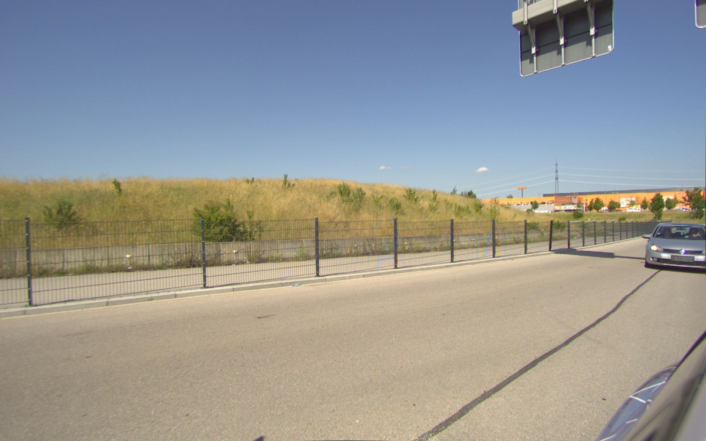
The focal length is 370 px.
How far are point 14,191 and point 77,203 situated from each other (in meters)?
5.67

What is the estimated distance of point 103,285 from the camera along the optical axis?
311 inches

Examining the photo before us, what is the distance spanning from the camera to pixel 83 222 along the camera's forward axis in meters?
14.1

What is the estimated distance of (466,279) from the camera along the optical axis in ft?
28.6

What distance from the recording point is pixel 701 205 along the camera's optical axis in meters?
65.2

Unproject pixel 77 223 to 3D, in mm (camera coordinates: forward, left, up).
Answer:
(13788, 10245, -278)

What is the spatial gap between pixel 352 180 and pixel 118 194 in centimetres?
2194

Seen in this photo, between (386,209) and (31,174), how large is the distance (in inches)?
858

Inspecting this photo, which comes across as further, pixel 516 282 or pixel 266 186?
pixel 266 186

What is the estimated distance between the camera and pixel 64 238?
12.9 metres

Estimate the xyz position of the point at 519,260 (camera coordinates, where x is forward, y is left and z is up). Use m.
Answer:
(12.74, -5.98, -1.48)

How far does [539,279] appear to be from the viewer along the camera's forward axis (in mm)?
8726

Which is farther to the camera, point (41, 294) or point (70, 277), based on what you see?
point (70, 277)

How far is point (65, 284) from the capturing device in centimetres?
810

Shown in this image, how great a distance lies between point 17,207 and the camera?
542 inches

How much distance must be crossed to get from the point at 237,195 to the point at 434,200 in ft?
60.0

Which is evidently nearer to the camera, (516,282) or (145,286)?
(145,286)

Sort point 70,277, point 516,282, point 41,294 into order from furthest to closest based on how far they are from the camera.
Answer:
point 70,277 > point 516,282 > point 41,294

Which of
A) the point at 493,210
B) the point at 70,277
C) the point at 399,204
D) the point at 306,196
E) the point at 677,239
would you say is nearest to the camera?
the point at 70,277

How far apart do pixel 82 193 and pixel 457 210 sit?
26.3m

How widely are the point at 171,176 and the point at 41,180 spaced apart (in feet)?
26.3

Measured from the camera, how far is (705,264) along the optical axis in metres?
10.5

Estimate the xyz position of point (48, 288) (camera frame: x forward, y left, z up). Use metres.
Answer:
(7.62, 6.26, -1.45)
